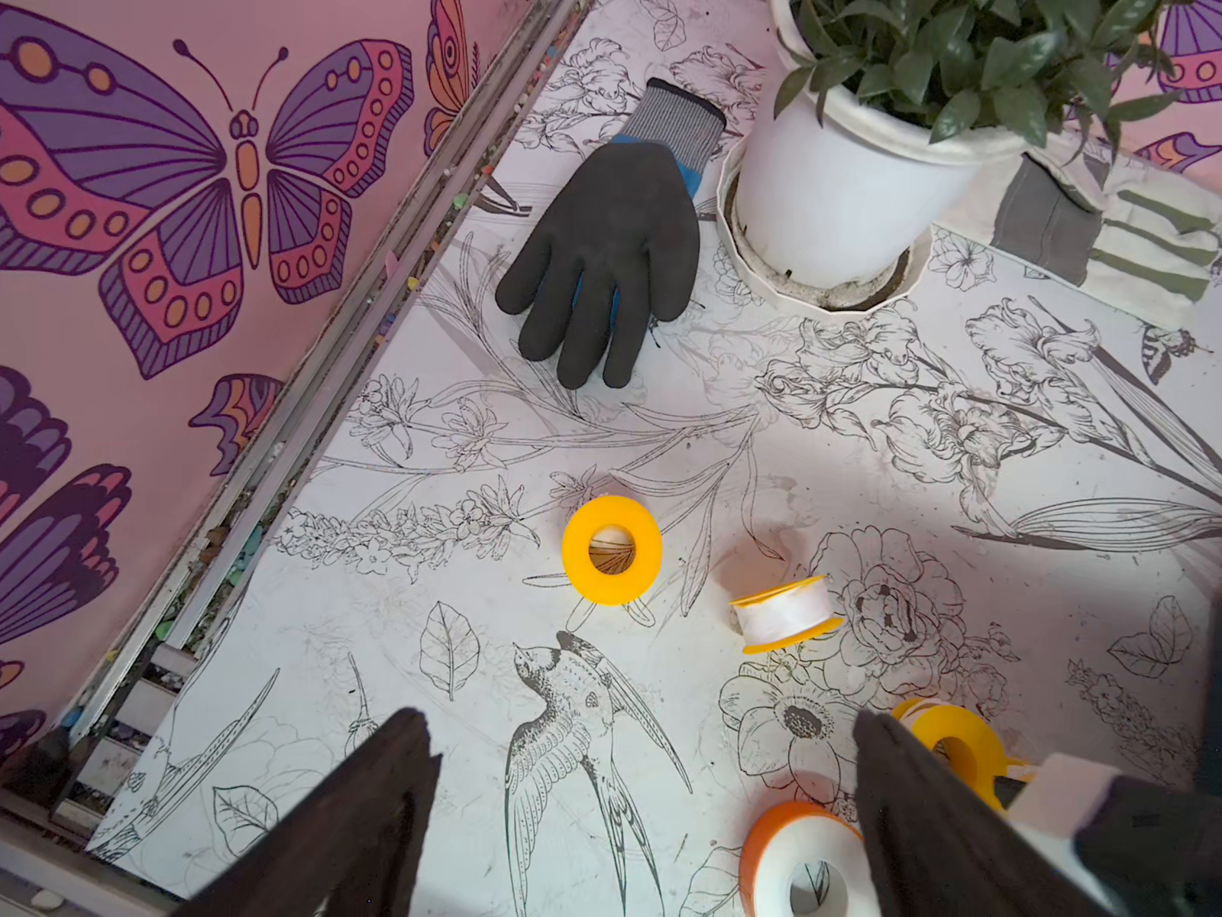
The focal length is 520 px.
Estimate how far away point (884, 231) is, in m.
0.32
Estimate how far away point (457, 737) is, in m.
0.29
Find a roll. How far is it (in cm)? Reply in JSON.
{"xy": [786, 616], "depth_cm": 26.9}
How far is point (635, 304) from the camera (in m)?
0.35
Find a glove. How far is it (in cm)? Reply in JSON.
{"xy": [602, 269], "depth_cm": 34.7}
